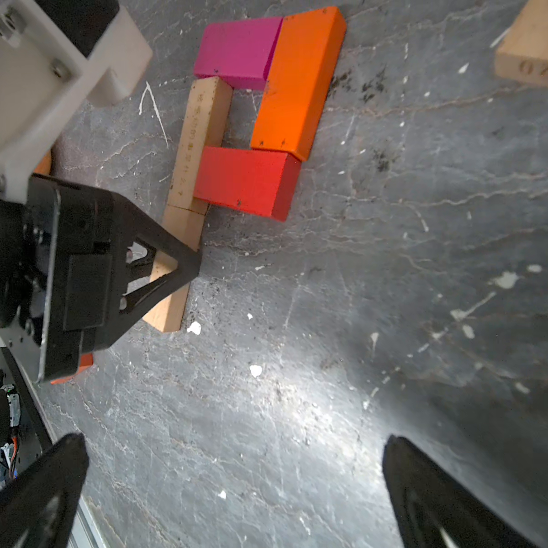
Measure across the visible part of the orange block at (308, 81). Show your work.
Real size ~ 3.1 cm
Edges: (270, 71), (329, 87)
Apparent size = sqrt((329 - 270)**2 + (87 - 71)**2) = 61 px
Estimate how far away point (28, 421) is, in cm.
34.0
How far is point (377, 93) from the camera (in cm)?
13.6
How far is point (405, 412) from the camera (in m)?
0.121
